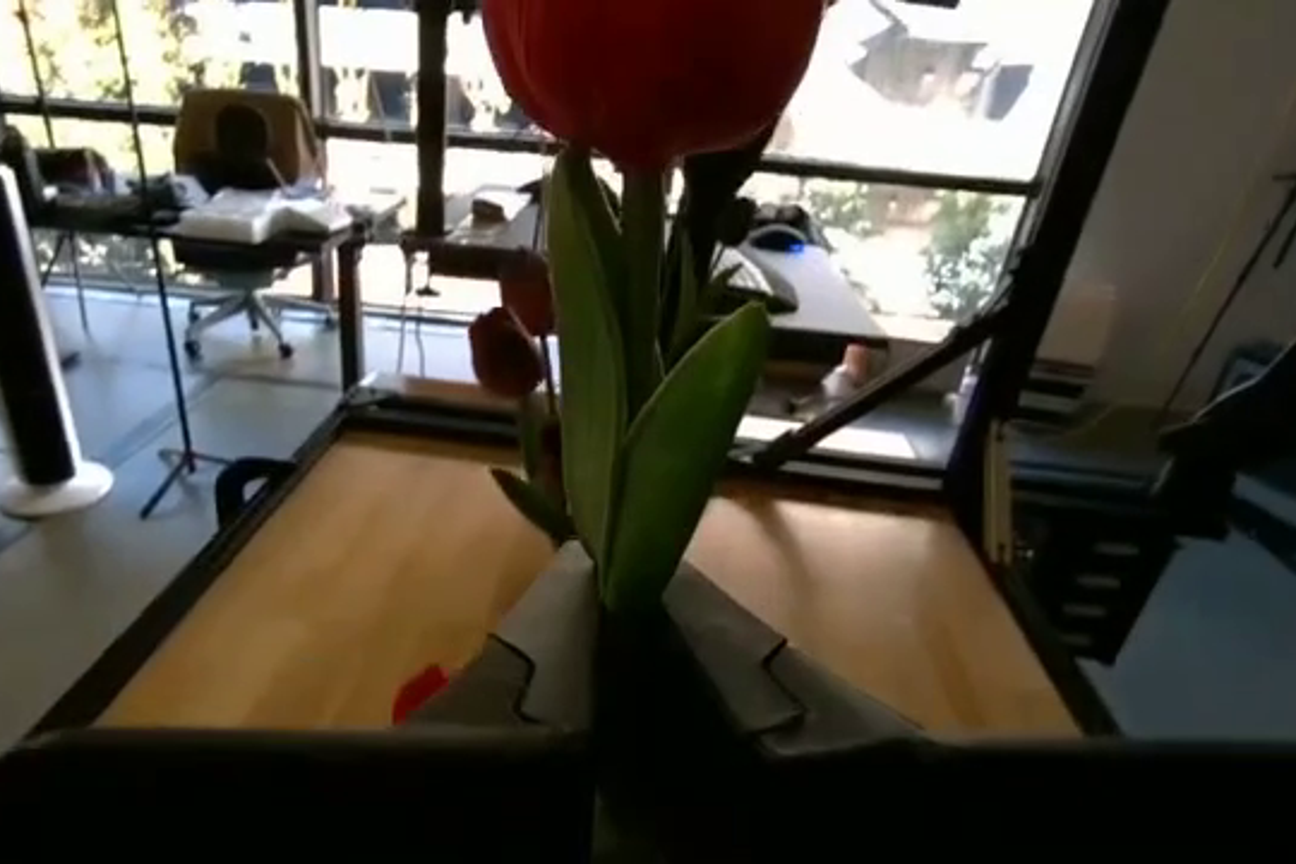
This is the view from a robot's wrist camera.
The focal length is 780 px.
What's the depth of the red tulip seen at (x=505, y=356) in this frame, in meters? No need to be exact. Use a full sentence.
Measured from the camera, the red tulip seen at (x=505, y=356) is 0.35 m away.
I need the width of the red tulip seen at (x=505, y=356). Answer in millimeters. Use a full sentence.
The red tulip seen at (x=505, y=356) is approximately 30 mm in width.
